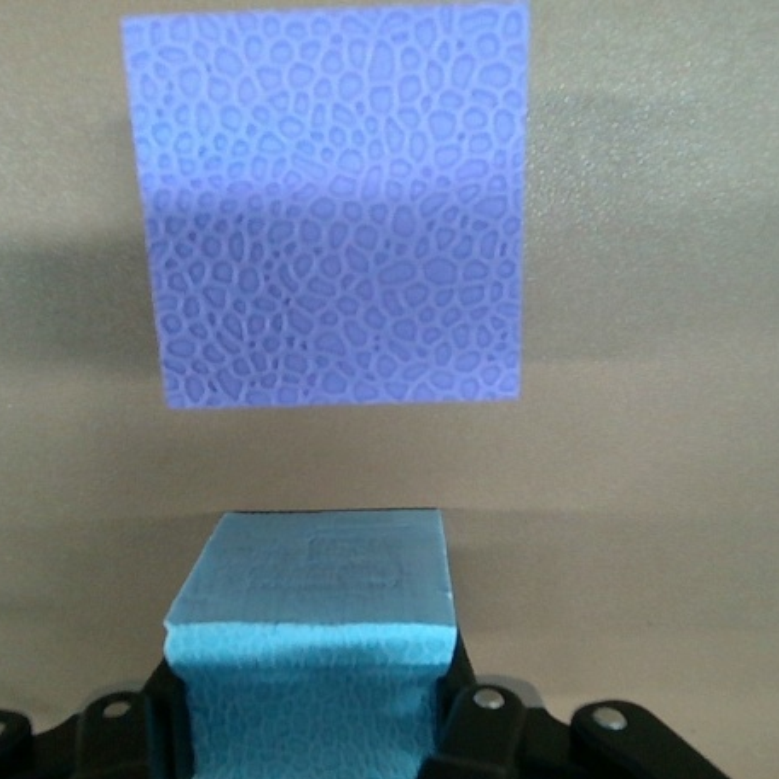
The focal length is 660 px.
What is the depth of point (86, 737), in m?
0.108
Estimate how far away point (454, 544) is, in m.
0.180
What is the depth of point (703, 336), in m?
0.163
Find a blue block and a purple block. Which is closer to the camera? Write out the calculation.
Blue block: at (312, 629), depth ≈ 13.0 cm
Purple block: at (331, 154), depth ≈ 9.4 cm
Depths: 9.4 < 13.0
Closer: purple block
